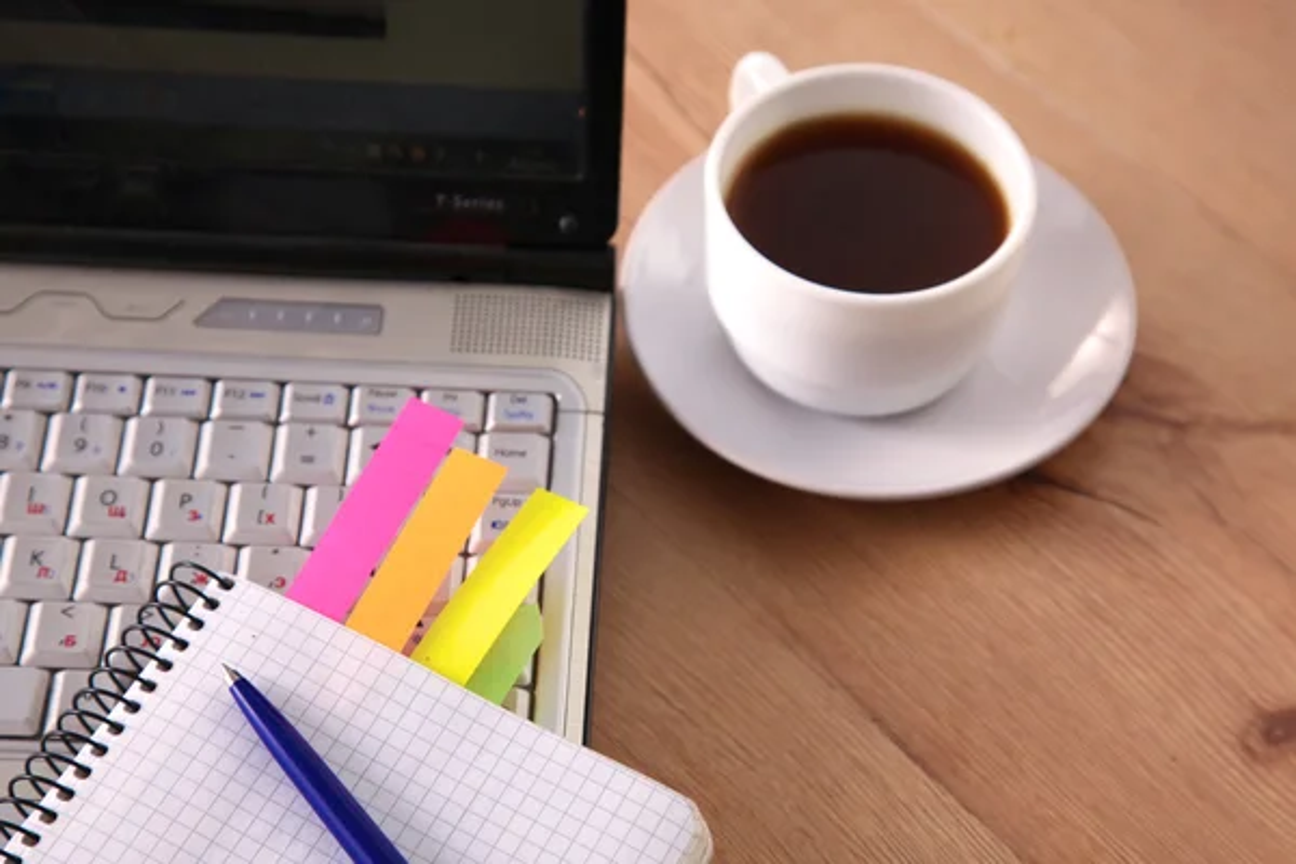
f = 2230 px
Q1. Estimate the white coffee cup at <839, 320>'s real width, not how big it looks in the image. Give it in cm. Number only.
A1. 9.0

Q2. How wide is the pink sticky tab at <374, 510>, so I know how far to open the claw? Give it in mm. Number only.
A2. 15

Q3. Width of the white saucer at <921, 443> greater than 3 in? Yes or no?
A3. yes

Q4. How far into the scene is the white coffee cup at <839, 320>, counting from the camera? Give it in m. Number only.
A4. 0.556

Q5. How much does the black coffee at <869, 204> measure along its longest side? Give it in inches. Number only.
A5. 2.9

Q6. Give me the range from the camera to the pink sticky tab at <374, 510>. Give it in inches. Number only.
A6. 21.0

